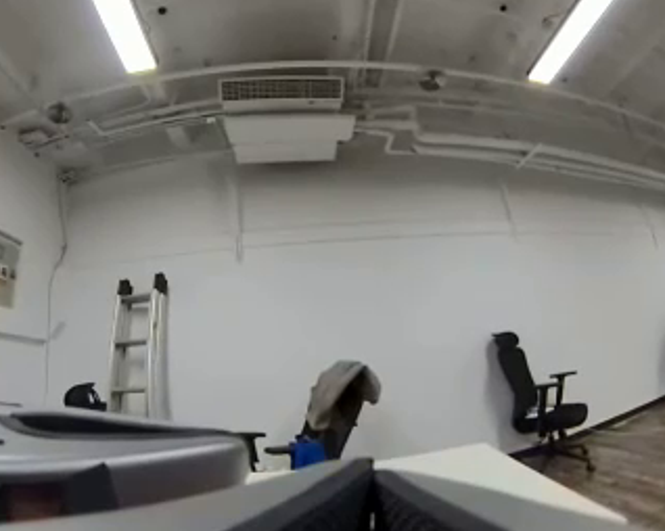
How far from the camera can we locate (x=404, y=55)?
2.54 meters

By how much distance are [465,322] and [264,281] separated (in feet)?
5.69

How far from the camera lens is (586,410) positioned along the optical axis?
1.80m

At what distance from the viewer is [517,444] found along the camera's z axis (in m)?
2.18

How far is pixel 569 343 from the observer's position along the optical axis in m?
2.48

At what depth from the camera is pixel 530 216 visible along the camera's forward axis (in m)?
2.91

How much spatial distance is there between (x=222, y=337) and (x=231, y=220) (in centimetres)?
100.4

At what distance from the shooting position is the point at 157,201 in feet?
9.09

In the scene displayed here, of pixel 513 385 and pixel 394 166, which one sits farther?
pixel 394 166

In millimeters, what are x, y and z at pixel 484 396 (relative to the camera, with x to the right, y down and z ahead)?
(1272, 1094, 2320)

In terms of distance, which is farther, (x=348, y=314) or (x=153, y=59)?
(x=348, y=314)

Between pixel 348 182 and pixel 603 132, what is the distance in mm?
3386

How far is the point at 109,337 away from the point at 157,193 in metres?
1.34

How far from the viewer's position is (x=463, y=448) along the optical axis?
0.81 metres

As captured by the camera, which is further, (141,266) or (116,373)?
(141,266)

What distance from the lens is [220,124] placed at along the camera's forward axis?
264.6 cm

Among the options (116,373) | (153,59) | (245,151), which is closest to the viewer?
(153,59)

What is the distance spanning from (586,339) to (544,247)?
3.414 feet

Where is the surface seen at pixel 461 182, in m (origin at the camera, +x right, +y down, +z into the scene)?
(1.271, -0.856, 2.992)

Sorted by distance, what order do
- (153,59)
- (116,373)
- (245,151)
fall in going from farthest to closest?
(245,151) > (116,373) > (153,59)

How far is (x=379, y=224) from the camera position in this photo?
9.141 feet

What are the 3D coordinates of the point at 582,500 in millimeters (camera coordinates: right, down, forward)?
(435, 409, 359)

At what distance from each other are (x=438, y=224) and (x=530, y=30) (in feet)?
6.53
